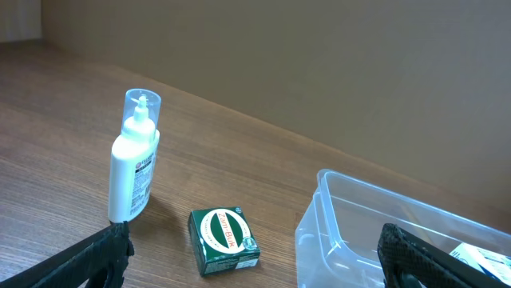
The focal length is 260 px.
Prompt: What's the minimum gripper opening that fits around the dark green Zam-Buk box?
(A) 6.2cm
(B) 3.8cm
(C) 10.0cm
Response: (A) 6.2cm

